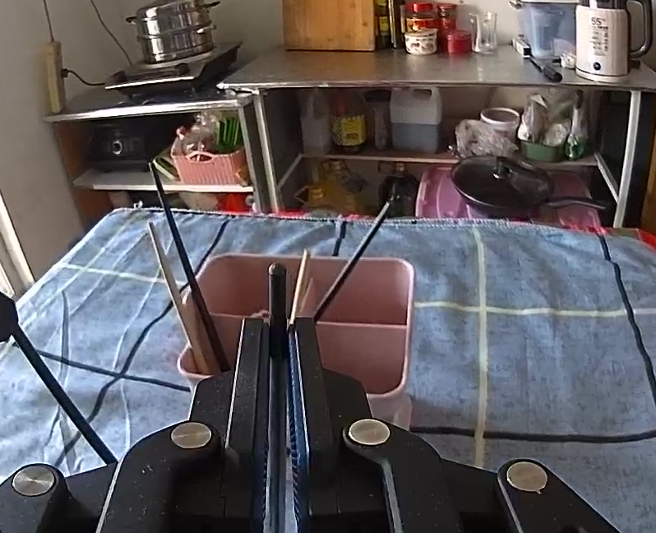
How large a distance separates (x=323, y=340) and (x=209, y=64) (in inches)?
48.99

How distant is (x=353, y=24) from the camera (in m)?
1.45

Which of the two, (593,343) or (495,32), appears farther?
(495,32)

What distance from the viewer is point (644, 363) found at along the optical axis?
39.6 cm

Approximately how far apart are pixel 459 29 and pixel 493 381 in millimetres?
1333

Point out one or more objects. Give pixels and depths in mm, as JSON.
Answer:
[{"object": "pink divided utensil holder", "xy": [371, 305], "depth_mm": 362}]

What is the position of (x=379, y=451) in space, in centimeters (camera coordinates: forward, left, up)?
(7.9, -0.9, -3.0)

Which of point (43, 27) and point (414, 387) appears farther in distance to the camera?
point (43, 27)

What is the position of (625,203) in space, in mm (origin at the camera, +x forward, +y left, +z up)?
(1195, -813, 144)

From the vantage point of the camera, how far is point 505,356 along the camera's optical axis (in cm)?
43.7

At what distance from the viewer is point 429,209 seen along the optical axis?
1443mm

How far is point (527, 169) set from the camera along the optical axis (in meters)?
1.33

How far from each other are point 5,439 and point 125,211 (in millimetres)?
432

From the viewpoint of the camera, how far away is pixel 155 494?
0.216ft

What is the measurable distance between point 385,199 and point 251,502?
1.72 metres

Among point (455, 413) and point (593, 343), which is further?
point (593, 343)

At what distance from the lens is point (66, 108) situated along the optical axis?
4.711 feet

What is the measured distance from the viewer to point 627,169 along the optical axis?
1144 mm
